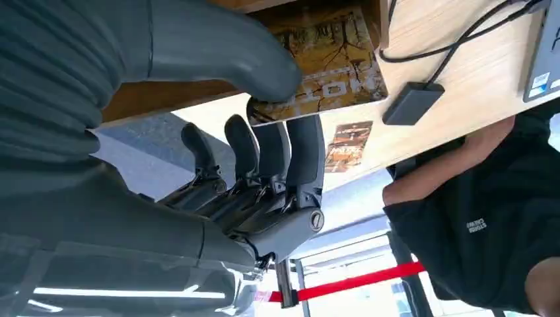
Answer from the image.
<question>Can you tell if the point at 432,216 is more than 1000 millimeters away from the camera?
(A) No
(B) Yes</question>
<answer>(A)</answer>
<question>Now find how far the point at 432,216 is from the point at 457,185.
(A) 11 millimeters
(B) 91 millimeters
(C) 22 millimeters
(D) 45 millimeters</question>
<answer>(B)</answer>
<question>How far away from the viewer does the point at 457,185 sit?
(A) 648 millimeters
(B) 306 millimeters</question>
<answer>(A)</answer>
